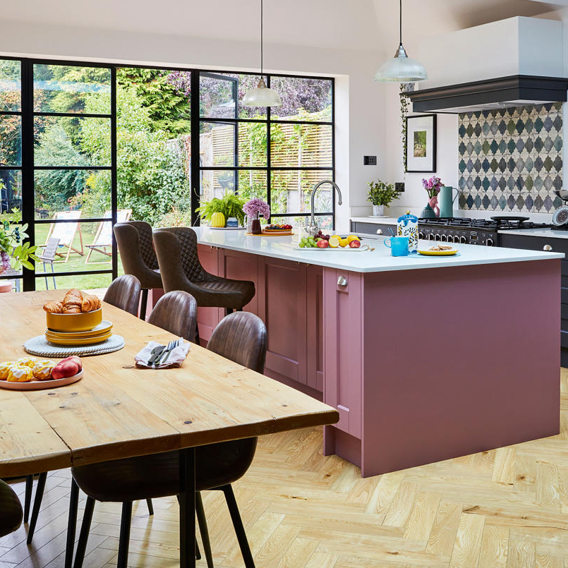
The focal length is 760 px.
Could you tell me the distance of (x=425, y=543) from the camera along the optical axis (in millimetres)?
2673

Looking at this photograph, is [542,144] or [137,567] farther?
[542,144]

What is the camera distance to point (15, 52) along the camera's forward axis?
260 inches

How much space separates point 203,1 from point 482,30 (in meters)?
2.51

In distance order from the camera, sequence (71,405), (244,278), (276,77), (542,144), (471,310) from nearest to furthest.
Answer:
(71,405) → (471,310) → (244,278) → (542,144) → (276,77)

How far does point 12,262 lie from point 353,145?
621cm

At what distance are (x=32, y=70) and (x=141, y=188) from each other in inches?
164

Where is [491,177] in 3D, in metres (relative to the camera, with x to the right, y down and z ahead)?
(1.92, -0.99, 6.97)

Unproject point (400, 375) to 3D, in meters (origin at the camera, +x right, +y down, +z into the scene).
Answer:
(0.53, 0.42, 3.41)

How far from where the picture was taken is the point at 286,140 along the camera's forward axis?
8153 mm

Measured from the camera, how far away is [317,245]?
4.38 meters

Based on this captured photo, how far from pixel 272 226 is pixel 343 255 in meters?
1.71

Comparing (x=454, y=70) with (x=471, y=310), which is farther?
(x=454, y=70)

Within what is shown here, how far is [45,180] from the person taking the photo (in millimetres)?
7038

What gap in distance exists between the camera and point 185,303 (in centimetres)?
277

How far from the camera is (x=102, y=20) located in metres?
6.81

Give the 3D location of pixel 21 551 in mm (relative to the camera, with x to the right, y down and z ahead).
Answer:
(-905, 922, 2618)

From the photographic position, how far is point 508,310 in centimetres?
369

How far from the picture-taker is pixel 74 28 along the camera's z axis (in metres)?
6.75

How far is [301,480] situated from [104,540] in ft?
3.07

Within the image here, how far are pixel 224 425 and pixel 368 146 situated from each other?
704cm

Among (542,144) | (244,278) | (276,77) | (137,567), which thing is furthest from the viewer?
(276,77)

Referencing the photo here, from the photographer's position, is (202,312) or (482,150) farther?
(482,150)
